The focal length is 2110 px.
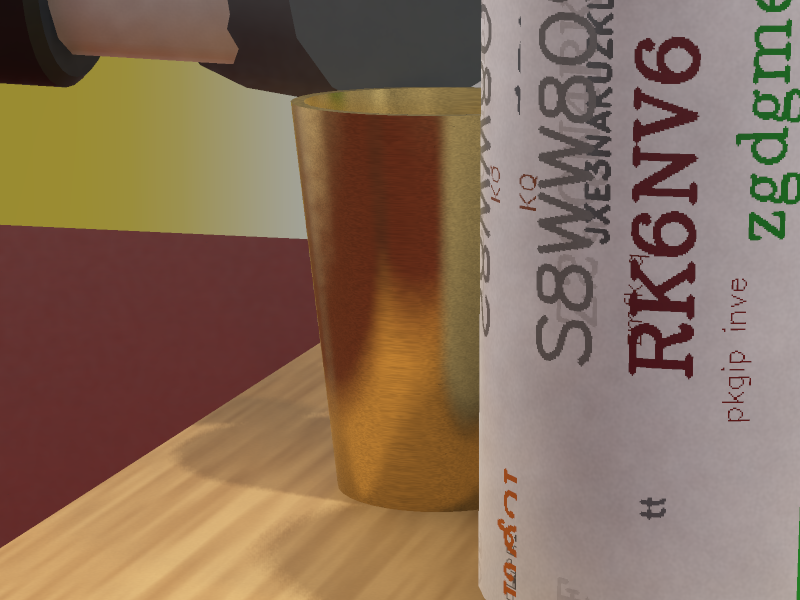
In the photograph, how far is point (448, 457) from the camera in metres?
0.478

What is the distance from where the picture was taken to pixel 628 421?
369 mm

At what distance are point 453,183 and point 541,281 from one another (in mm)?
88

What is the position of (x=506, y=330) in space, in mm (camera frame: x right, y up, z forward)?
(20, -6, 386)

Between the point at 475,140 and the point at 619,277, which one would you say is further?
the point at 475,140

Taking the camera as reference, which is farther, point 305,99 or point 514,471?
point 305,99

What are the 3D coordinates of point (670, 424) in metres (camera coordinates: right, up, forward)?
(0.047, -0.022, 0.367)

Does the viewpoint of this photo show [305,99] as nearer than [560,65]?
No

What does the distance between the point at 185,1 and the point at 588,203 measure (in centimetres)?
19.8

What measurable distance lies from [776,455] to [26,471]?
3004 millimetres

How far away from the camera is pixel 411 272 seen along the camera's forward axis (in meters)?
0.466

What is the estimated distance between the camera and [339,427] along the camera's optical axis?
49.1cm

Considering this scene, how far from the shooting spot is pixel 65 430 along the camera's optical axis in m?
3.539

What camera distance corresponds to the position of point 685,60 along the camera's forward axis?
1.163 ft

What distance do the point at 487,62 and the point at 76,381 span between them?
11.684 ft

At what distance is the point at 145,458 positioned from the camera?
0.528 meters

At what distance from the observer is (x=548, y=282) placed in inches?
14.73
